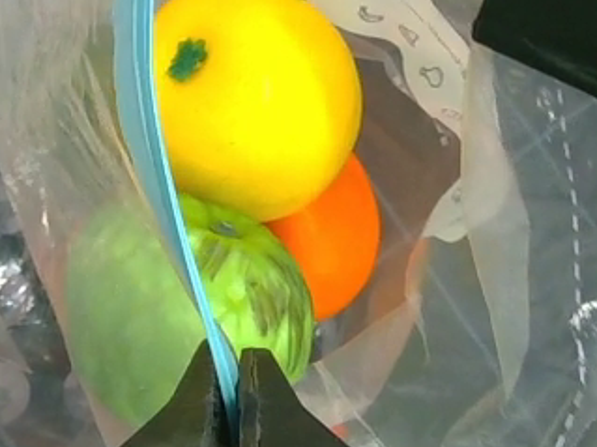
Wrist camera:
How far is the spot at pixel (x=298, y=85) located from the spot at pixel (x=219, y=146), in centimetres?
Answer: 2.9 cm.
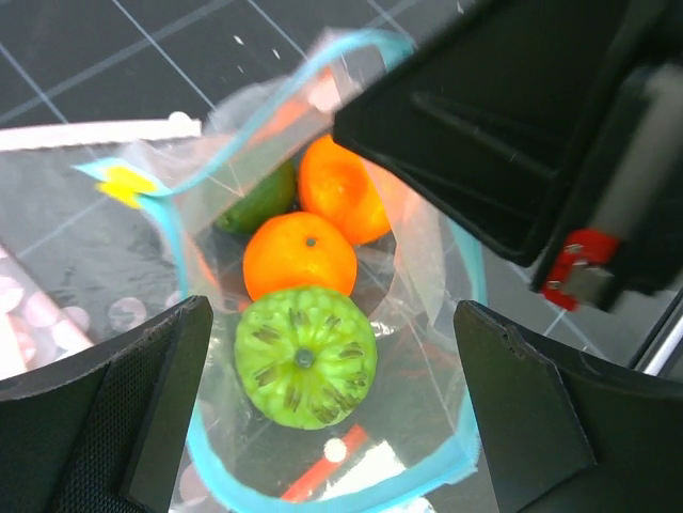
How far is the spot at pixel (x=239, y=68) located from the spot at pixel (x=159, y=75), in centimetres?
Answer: 7.1 cm.
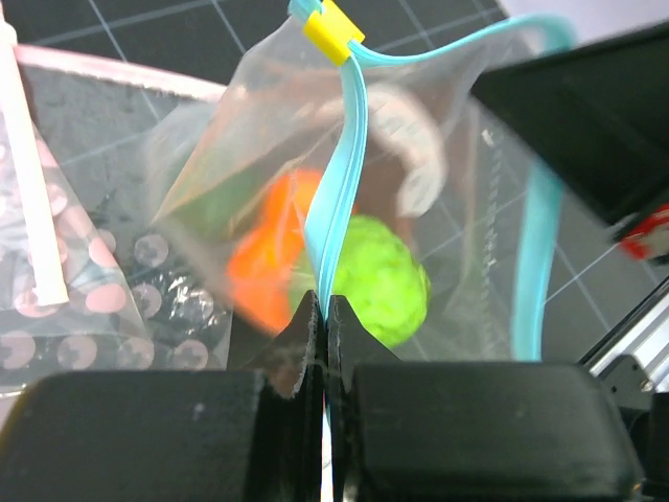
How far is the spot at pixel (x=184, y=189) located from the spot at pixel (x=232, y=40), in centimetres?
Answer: 16.4 cm.
